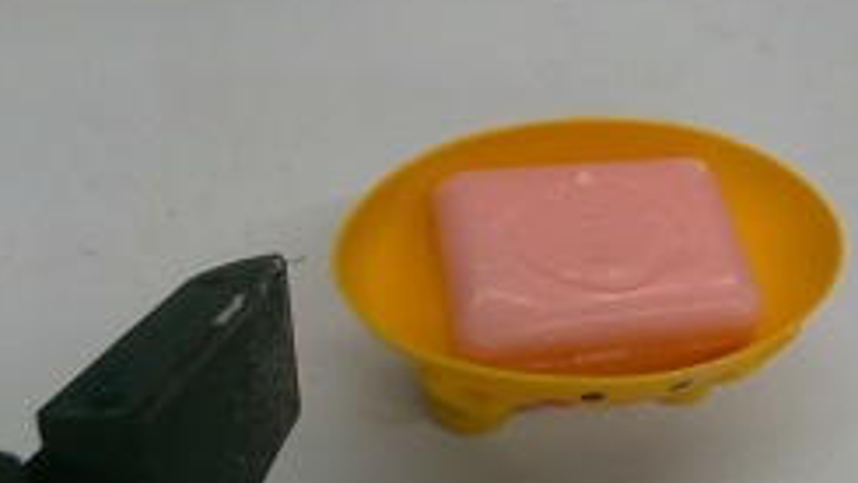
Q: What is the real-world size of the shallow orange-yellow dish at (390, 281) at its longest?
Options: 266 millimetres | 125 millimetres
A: 125 millimetres
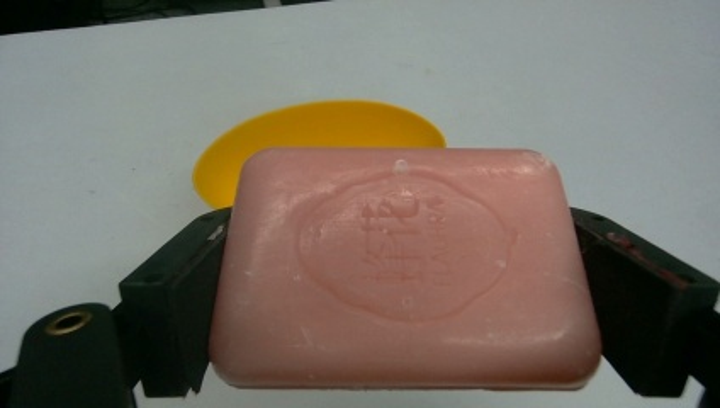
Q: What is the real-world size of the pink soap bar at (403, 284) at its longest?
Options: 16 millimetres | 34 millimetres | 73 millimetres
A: 73 millimetres
